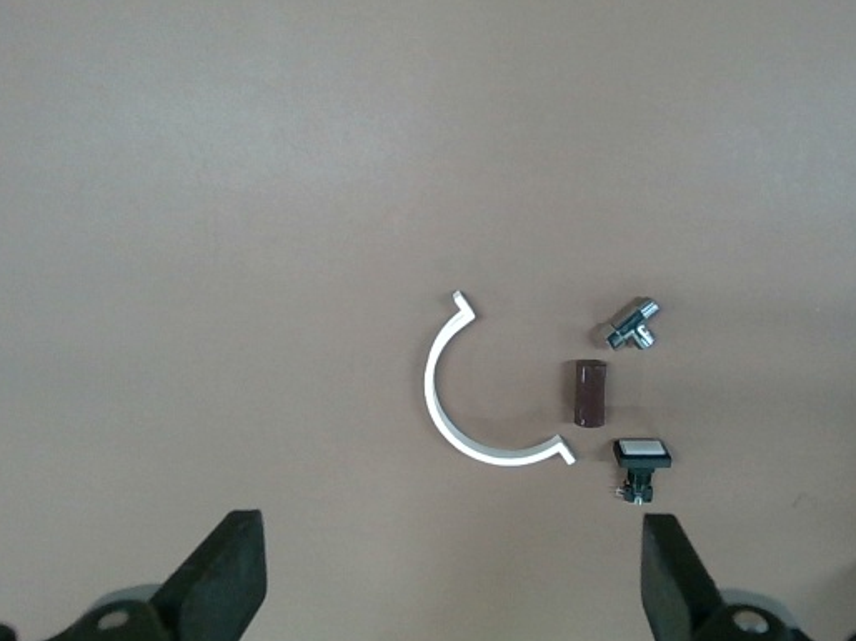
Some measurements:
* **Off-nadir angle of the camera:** 11 degrees
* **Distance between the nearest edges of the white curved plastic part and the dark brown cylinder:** 2 cm
